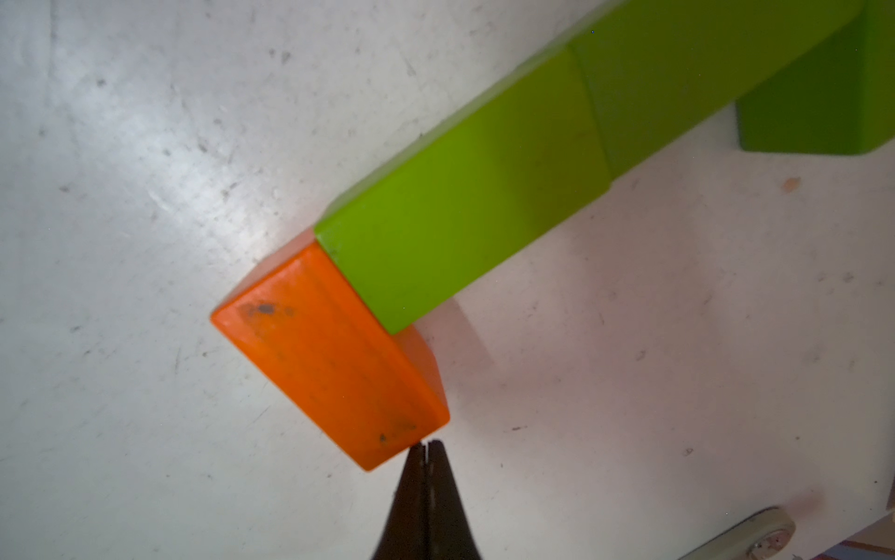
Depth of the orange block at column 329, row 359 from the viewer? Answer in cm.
7.6

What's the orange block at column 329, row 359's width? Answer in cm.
3.0

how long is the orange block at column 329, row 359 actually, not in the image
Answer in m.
0.058

